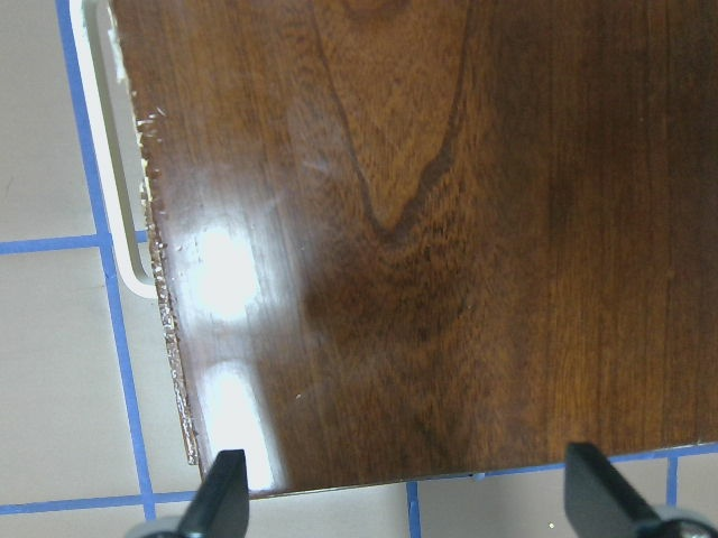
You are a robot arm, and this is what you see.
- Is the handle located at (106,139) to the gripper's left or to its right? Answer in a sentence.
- Horizontally, the handle located at (106,139) is offset from the gripper to the left.
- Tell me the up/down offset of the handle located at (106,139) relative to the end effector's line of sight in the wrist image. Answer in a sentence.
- In the tool frame, the up-or-down offset from the tool line to the handle located at (106,139) is 0.117 m up.
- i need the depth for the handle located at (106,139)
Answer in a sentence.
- The z-distance from the camera to the handle located at (106,139) is 0.301 m.
